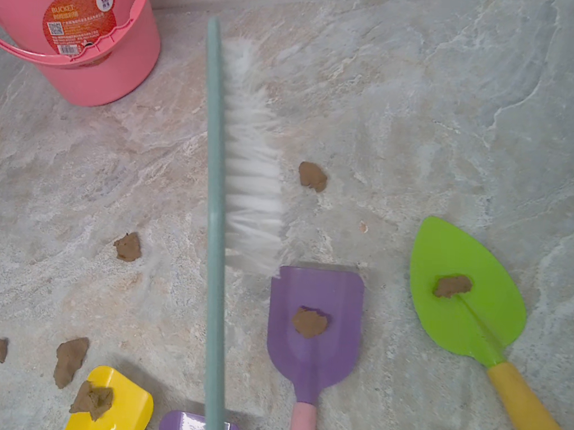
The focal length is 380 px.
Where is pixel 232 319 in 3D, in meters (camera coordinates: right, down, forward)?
(-0.051, 0.089, 0.330)

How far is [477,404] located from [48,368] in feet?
1.18

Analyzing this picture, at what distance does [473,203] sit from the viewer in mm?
370

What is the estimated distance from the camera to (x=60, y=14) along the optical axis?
0.36m

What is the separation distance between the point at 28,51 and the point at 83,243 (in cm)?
21.3

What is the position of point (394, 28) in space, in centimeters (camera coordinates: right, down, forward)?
(11.5, -19.8, 48.9)

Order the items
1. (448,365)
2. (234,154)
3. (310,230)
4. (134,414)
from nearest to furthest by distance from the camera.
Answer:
(234,154), (134,414), (448,365), (310,230)

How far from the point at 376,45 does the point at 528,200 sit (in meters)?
0.23

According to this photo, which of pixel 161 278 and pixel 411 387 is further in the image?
pixel 161 278

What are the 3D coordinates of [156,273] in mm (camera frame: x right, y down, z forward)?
(-132, 55, 356)

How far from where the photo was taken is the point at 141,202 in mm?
399

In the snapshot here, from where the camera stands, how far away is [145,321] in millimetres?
332

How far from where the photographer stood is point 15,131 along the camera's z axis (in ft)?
1.57

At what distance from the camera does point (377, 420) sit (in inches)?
11.33

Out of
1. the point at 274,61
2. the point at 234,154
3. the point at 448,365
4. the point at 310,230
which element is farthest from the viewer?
the point at 274,61

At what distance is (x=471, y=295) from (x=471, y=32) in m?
0.29

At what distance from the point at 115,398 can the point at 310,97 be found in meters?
0.35

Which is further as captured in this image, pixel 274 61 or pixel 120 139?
pixel 274 61

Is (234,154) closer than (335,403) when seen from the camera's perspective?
Yes

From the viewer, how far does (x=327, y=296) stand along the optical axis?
313mm

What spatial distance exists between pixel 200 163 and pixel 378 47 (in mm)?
239

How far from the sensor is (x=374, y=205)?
0.38 m

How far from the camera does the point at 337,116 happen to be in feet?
1.42
